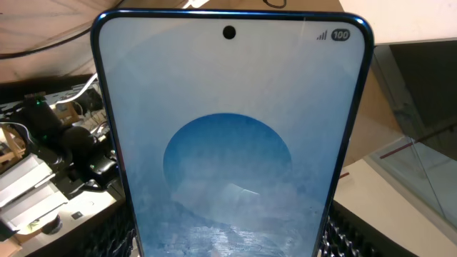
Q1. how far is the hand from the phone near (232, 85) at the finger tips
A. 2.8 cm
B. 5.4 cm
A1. B. 5.4 cm

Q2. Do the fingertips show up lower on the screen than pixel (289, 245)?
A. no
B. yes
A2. A. no

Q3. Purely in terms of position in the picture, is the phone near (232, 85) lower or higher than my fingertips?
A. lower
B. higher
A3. B. higher

